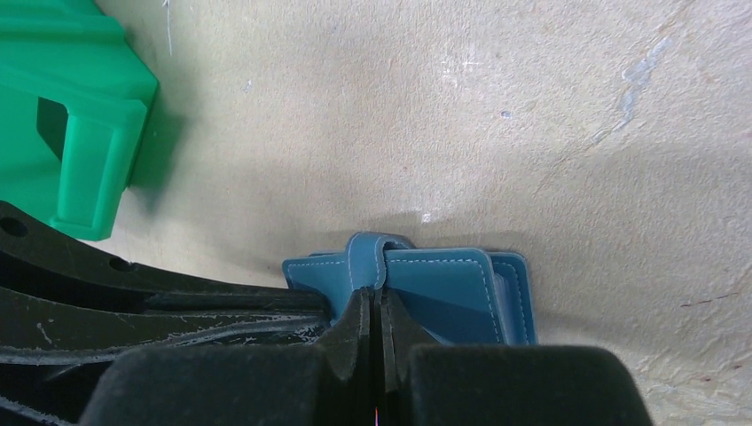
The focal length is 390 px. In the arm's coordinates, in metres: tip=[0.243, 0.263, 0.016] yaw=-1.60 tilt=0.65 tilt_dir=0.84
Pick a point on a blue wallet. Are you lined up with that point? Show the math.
Blue wallet: pixel (460, 286)
Going straight down, the gripper lands at: (378, 286)
Error right in the image ≈ 0.033 m
Error up in the image ≈ 0.012 m
Image right, in the arm's axes = (cos(yaw), sin(yaw)) = (cos(-1.60), sin(-1.60)) = (-0.029, -1.000)
Image up, in the arm's axes = (-sin(yaw), cos(yaw)) = (1.000, -0.029)
Move = error right × image right + error up × image up = 0.033 × (-0.029, -1.000) + 0.012 × (1.000, -0.029) = (0.011, -0.033) m
Goal = tip + move = (0.243, 0.263) + (0.011, -0.033) = (0.254, 0.230) m
Length of the move = √(0.011² + (-0.033)²) = 0.035 m
Lined up (within 0.02 m)? 0.035 ≥ 0.02, so no
